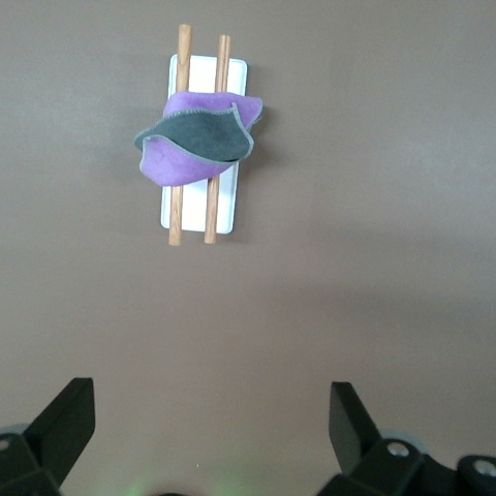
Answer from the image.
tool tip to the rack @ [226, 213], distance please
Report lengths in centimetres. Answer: 43.0 centimetres
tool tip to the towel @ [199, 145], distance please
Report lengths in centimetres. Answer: 32.5 centimetres
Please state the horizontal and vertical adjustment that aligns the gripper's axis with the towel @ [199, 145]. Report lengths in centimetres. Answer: left 3.2 centimetres, up 15.4 centimetres
